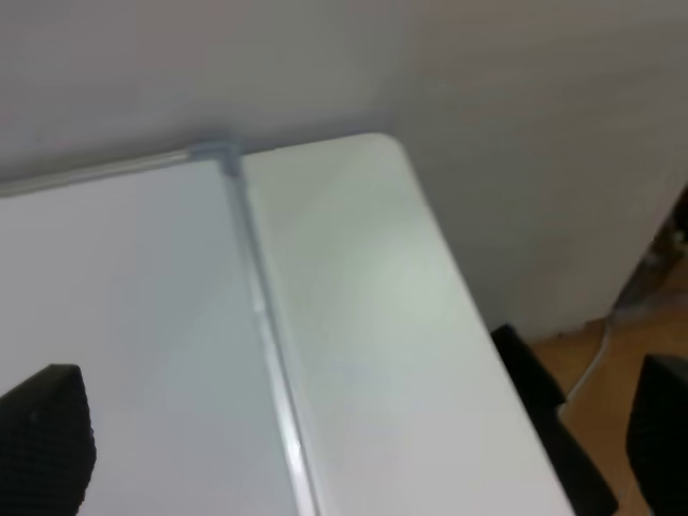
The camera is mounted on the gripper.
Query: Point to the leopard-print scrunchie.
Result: not found
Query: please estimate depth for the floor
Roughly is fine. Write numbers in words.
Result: one hundred twenty-six centimetres
